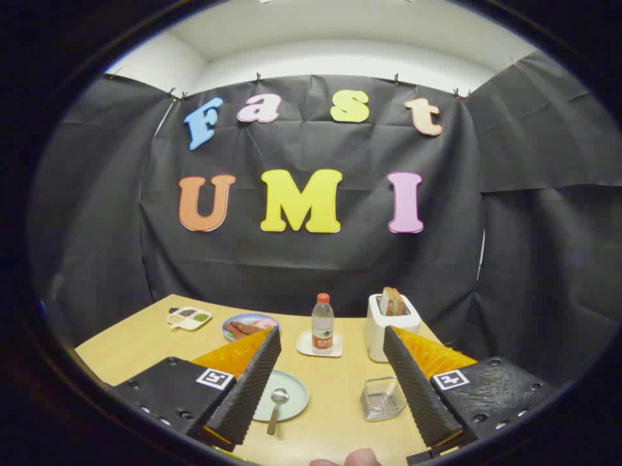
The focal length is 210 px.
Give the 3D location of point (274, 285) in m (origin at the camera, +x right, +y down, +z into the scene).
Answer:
(-0.166, 0.265, 0.889)

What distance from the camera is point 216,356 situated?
0.088m

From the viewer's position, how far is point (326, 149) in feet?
2.833

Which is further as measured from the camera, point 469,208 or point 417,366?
point 469,208

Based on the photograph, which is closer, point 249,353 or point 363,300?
point 249,353

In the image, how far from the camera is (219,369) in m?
0.074

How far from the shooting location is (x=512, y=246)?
571 mm

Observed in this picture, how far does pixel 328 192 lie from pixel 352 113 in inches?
19.41

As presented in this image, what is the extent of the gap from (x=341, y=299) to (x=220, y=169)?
0.896 meters

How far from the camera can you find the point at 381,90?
831mm

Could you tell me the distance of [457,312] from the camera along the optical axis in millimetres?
791

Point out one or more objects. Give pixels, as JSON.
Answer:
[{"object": "wire mesh cutlery holder", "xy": [383, 398]}, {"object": "light wooden table", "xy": [142, 343]}, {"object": "pale green round plate", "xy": [297, 396]}]

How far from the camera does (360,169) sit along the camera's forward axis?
33.65 inches

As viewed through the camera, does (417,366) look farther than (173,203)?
No

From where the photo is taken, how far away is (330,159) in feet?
2.833

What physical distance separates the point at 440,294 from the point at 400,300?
1.651 feet

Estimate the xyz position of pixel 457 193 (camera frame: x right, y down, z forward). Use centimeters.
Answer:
(67.4, -22.2, 78.4)

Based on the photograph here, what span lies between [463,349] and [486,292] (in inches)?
15.81
